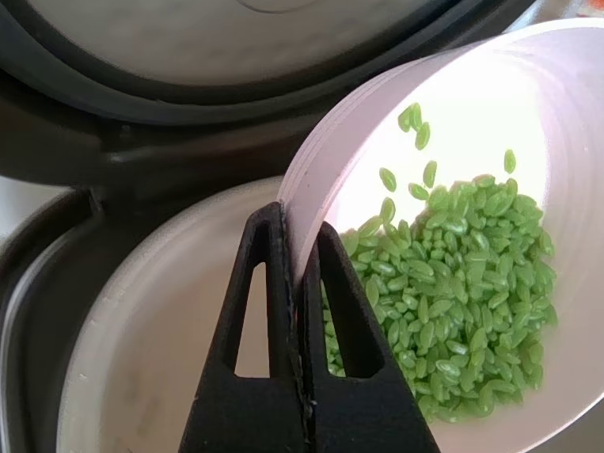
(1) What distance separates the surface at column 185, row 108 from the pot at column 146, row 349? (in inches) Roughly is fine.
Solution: It comes to 4 inches.
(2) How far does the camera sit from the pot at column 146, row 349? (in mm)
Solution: Somewhere near 201 millimetres.
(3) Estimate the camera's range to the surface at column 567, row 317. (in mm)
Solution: Looks like 189 millimetres.
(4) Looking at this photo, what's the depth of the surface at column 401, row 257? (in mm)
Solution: The camera is 185 millimetres from the surface at column 401, row 257.
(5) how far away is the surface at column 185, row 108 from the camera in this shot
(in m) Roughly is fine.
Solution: 0.23 metres or so.
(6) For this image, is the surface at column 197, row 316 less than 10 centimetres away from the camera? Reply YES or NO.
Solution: NO
